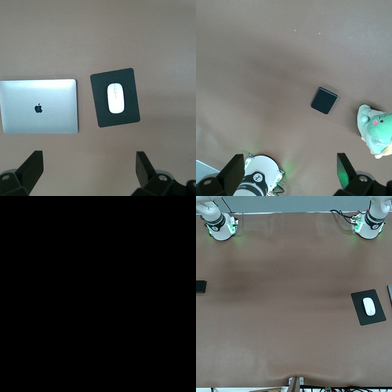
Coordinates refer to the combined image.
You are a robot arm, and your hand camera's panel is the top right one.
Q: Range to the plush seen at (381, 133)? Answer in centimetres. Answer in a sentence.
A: The z-distance from the camera to the plush seen at (381, 133) is 40.1 cm.
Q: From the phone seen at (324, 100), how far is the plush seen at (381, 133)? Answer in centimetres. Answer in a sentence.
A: The phone seen at (324, 100) and the plush seen at (381, 133) are 22.6 cm apart.
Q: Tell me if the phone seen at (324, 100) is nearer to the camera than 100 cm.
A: yes
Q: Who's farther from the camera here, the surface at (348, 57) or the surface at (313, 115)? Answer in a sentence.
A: As for the surface at (348, 57) and the surface at (313, 115), the farther away is the surface at (313, 115).
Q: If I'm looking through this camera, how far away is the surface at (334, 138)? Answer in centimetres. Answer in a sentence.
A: In this image, the depth of the surface at (334, 138) is roughly 62.4 cm.
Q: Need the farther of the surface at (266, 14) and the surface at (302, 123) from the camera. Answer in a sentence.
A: Of the pair the surface at (266, 14) and the surface at (302, 123), the one farther out is the surface at (302, 123).
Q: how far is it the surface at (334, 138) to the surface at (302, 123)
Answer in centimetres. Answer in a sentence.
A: As the crow flies, the surface at (334, 138) to the surface at (302, 123) is 14.3 cm.
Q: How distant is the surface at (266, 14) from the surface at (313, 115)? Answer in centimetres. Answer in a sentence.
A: Between the surface at (313, 115) and the surface at (266, 14), the distance is 39.6 cm.
